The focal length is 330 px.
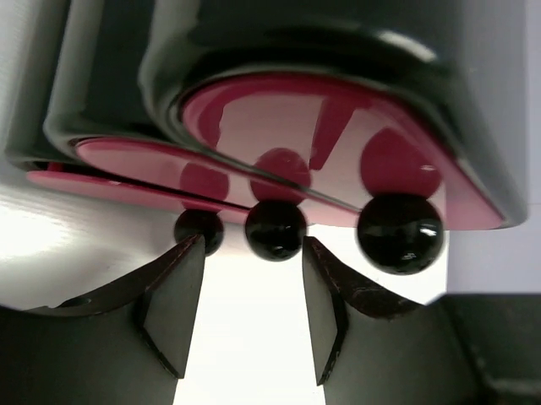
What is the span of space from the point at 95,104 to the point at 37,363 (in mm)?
63

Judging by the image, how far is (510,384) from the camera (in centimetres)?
2.9

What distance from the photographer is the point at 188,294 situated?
0.12 meters

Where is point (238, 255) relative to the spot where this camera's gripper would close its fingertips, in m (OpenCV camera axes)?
(-0.015, 0.023, 0.120)

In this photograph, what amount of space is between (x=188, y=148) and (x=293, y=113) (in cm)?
3.7

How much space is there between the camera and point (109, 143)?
94mm

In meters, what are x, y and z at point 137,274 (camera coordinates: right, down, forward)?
(-0.037, 0.020, 0.096)

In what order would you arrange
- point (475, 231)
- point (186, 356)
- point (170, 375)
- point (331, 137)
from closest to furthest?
point (331, 137)
point (170, 375)
point (186, 356)
point (475, 231)

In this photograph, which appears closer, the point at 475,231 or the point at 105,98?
the point at 105,98

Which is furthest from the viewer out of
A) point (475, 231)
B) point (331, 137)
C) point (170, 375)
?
point (475, 231)

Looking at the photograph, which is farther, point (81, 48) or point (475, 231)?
point (475, 231)

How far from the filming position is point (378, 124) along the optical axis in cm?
6.5

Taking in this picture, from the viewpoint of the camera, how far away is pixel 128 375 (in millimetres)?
71

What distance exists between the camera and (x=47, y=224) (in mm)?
169

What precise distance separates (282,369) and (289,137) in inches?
11.15

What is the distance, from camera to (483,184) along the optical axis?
0.10 meters

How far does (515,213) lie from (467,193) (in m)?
0.05

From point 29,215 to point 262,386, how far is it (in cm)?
22.6

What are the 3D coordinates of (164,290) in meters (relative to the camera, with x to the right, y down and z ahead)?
(-0.028, 0.023, 0.091)

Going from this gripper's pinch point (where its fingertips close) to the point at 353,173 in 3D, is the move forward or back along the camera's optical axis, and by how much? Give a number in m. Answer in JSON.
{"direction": "back", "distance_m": 0.052}

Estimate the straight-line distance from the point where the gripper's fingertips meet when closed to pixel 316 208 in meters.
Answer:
0.04

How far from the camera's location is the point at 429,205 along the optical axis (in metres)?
0.11

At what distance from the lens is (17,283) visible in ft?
0.52

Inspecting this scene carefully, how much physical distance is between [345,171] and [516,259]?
2.733ft

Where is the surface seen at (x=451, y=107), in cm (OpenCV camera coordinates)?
(3.3, -1.7, 5.8)

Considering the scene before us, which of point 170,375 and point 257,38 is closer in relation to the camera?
point 257,38

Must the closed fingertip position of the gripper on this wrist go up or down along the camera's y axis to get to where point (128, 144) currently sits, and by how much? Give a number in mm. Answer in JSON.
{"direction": "up", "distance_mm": 34}
